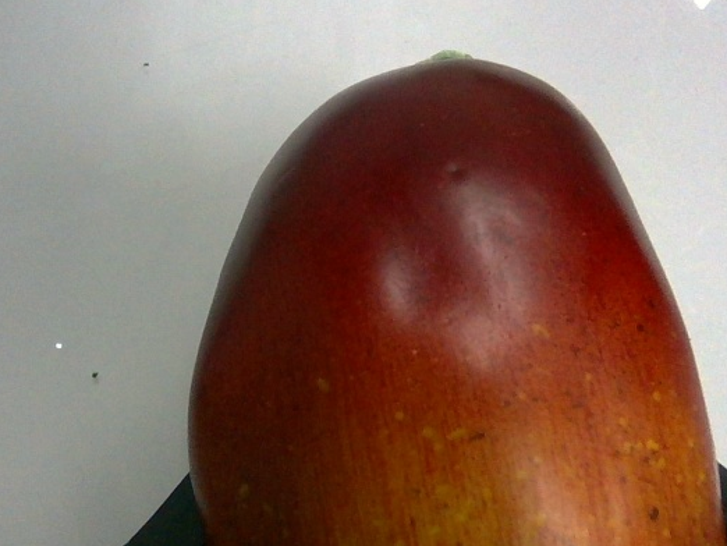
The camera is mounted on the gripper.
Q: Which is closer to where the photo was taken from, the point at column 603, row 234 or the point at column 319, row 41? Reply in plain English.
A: The point at column 603, row 234, by the look of it.
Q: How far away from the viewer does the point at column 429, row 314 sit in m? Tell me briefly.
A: Depth: 0.061 m.
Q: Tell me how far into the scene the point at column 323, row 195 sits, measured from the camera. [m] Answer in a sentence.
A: The camera is 0.068 m from the point at column 323, row 195.
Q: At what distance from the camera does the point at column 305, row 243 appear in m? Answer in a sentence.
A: It's roughly 0.066 m from the lens.
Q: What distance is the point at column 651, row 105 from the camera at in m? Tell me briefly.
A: Maybe 0.130 m.
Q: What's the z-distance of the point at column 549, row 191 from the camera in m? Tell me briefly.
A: 0.065 m, roughly.
